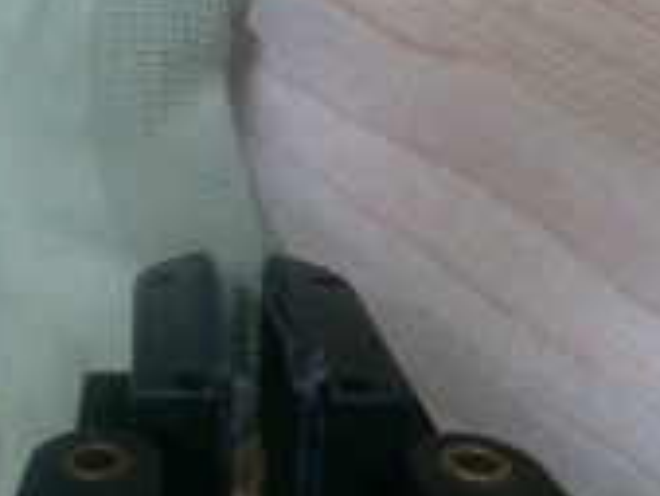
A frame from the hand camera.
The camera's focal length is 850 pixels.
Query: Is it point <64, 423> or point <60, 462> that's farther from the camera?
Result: point <64, 423>
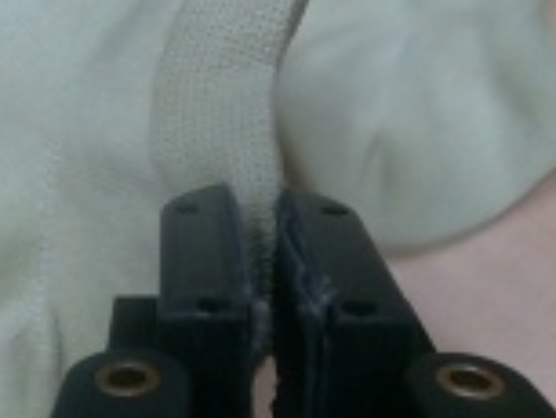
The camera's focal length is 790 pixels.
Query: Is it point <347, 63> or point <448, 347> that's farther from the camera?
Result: point <347, 63>
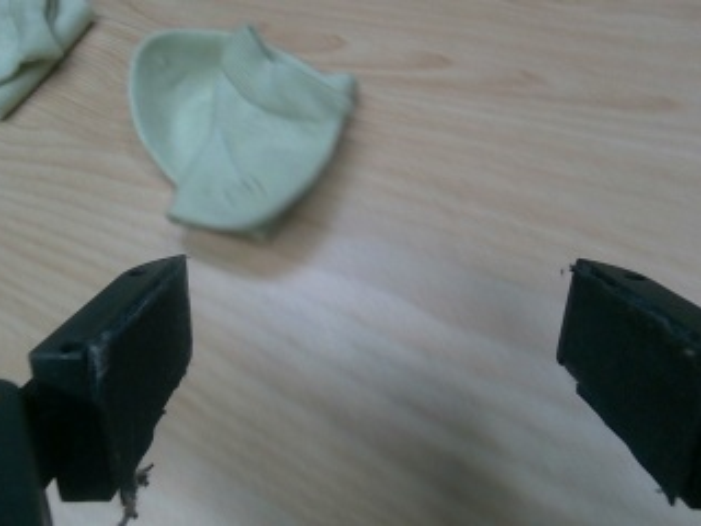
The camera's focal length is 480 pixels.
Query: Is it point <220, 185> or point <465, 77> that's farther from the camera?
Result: point <465, 77>
